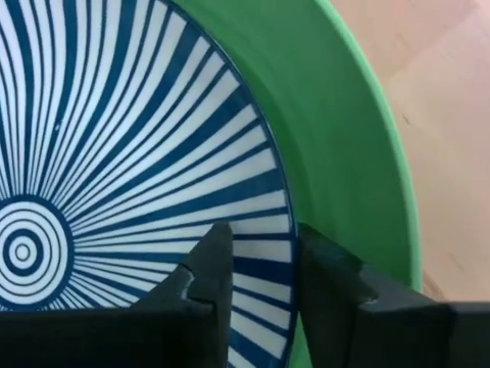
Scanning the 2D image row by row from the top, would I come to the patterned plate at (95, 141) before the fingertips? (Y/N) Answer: Y
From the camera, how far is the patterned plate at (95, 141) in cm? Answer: 12.0 centimetres
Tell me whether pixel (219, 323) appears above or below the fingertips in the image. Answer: below
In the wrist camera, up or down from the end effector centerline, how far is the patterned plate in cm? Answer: up: 2.7 centimetres
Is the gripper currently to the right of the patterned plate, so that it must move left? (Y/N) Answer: Y
